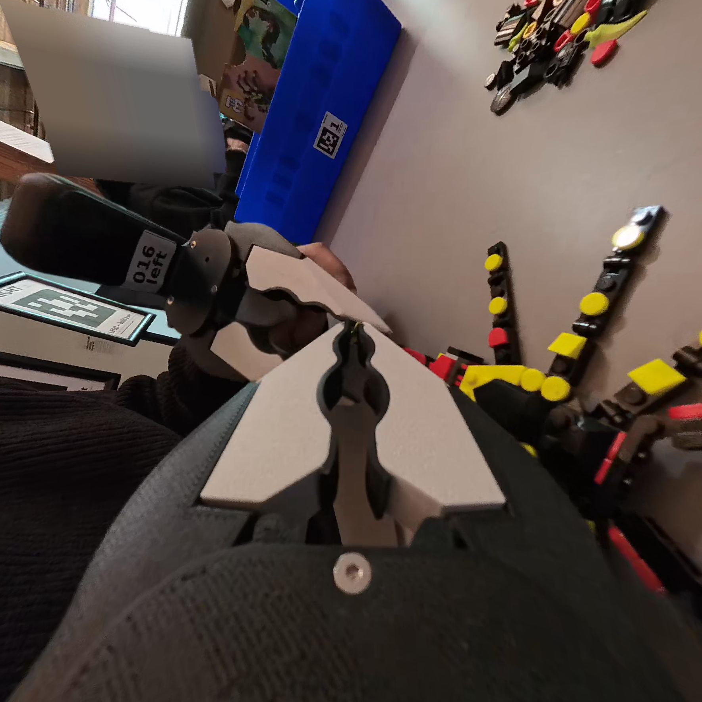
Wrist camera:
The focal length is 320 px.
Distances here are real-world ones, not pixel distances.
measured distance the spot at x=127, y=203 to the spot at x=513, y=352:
123.5 centimetres.
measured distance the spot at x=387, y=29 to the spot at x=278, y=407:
45.8 centimetres.
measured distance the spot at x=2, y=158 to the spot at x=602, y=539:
220.2 centimetres.
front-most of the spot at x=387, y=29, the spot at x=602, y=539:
The spot at x=602, y=539.
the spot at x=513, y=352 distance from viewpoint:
13.5 centimetres.
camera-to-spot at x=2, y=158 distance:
138.9 centimetres.
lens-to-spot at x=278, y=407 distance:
8.7 centimetres.
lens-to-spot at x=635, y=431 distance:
8.8 centimetres.
